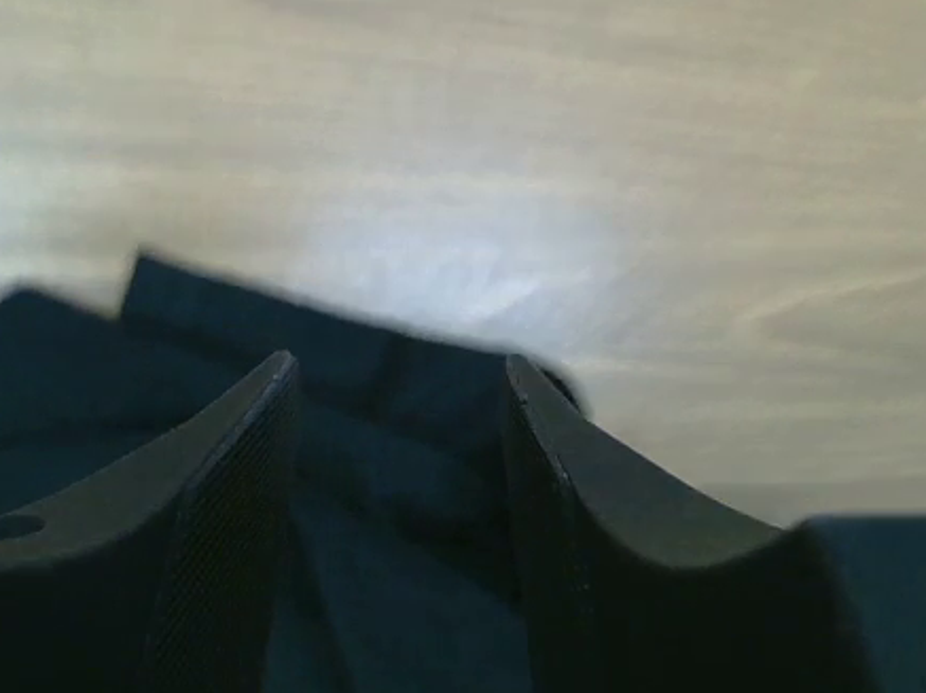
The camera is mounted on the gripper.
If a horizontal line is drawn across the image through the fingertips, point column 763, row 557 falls below it.
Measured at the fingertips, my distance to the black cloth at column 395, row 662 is 14.7 cm.
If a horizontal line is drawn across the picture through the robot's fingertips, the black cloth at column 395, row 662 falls below it.
